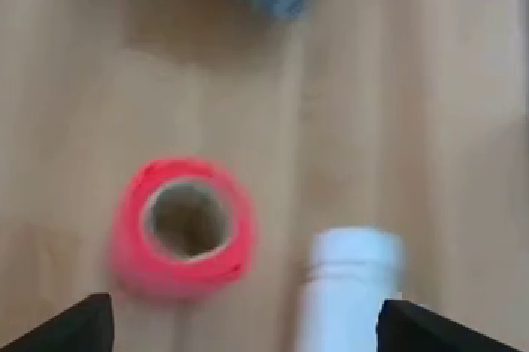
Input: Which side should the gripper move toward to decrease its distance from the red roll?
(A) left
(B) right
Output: A
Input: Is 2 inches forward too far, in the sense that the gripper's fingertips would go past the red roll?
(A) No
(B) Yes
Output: A
